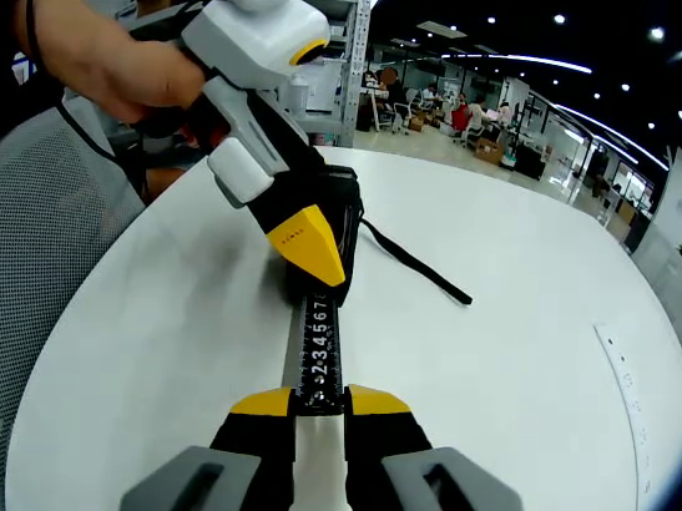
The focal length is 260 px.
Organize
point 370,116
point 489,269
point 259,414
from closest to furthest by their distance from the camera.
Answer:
1. point 259,414
2. point 489,269
3. point 370,116

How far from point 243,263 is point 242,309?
5.2 centimetres

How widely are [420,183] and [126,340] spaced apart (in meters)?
0.453

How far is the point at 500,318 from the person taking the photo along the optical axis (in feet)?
0.688

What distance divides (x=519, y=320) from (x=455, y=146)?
469.3cm

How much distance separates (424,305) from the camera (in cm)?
21.1

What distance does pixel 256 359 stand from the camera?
15.5cm

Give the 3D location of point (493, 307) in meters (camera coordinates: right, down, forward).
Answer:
(0.147, 0.048, 0.220)

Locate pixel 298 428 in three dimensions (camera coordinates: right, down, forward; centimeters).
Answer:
(-2.3, 9.7, 12.4)

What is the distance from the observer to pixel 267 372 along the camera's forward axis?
149mm

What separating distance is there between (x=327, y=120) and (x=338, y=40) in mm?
1178

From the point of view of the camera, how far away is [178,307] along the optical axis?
0.571 ft

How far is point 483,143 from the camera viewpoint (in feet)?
11.899

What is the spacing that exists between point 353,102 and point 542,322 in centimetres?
94.0

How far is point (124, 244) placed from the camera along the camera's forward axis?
0.712ft

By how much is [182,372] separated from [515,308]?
293 mm

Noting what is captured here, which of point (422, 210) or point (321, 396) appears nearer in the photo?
point (321, 396)

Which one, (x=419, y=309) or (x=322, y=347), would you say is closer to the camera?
(x=322, y=347)

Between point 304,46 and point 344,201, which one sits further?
point 344,201

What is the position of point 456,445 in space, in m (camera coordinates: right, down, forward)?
(0.074, 0.117, 0.121)

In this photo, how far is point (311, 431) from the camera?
0.404ft

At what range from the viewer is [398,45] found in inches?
171.68

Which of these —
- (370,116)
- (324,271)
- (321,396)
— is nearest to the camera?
(321,396)
